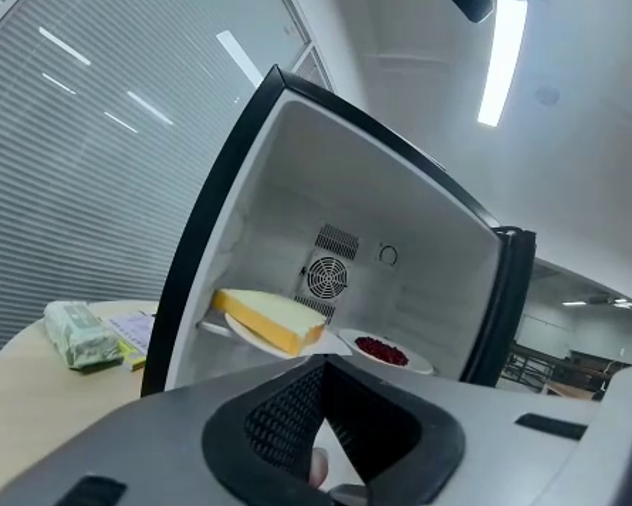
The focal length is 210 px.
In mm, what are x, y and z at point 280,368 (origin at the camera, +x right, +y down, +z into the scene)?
(-17, 54, 93)

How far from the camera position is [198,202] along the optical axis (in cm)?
15.7

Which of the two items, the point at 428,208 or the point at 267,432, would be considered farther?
the point at 428,208

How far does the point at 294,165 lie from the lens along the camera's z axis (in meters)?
0.287

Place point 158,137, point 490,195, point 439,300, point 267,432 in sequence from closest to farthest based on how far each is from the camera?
point 267,432
point 439,300
point 158,137
point 490,195

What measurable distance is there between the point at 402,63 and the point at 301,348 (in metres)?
2.627

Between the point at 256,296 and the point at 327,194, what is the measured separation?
0.199m

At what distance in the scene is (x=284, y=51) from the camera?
0.965 metres

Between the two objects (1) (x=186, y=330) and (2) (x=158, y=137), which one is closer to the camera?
(1) (x=186, y=330)

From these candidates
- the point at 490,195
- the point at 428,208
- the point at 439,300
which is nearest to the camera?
the point at 428,208

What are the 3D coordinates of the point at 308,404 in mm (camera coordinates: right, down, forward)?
(-4, 72, 90)

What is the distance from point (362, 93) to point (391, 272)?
220.9cm

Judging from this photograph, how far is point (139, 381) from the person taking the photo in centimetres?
30.2

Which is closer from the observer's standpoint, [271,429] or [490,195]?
[271,429]

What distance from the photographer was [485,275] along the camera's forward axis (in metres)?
0.289

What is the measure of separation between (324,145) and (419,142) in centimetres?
309.0

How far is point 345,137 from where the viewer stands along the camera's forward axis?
205mm

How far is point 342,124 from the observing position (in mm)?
191

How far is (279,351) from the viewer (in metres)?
0.179

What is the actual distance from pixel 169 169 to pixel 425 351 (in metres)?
1.015

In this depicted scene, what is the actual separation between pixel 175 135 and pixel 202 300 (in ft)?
2.841

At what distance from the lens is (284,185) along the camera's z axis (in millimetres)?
364

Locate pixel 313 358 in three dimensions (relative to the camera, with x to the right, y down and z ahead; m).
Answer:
(-0.002, 0.053, 0.101)
